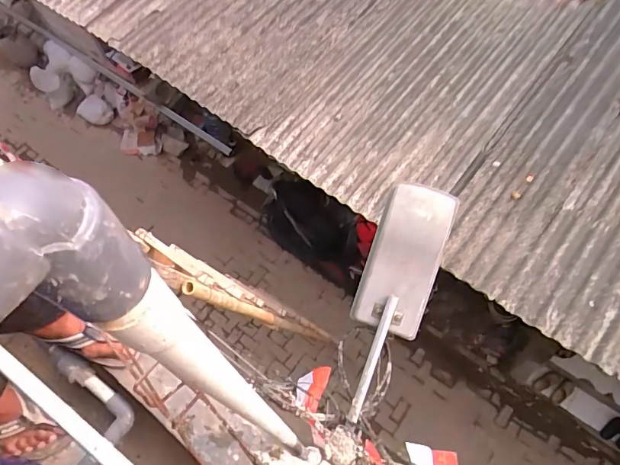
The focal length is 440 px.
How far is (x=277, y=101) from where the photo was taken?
2118mm

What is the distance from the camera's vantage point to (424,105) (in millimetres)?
2062

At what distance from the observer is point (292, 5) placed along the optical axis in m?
2.567

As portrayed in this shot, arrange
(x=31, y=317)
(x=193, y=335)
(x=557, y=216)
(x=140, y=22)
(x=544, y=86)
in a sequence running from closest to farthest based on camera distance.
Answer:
1. (x=193, y=335)
2. (x=31, y=317)
3. (x=557, y=216)
4. (x=544, y=86)
5. (x=140, y=22)

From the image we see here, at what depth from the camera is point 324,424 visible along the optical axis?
2.997 ft

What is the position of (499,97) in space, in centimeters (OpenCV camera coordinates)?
(86.2, -61.7, 200.5)

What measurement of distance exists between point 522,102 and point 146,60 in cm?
186.7

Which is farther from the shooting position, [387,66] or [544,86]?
[387,66]

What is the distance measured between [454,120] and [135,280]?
2.054 metres

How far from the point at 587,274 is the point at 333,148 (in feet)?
3.768

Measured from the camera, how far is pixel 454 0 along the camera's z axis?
7.172ft

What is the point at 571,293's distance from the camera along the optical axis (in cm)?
163.1

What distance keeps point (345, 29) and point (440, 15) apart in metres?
0.470

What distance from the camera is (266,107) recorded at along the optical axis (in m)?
2.137

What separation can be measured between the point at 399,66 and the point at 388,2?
0.366 meters

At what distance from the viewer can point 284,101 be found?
2.179 metres

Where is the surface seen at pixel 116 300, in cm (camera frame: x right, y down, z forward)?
(-6.5, 2.3, 14.9)

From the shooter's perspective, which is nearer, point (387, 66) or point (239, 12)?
point (387, 66)

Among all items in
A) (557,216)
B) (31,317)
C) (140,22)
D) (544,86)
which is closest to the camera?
(31,317)

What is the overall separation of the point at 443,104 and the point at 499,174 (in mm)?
432

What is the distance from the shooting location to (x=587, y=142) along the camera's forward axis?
72.20 inches

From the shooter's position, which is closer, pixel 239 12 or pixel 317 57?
pixel 317 57

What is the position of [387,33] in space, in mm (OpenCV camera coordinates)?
(394, -1005, 2225)
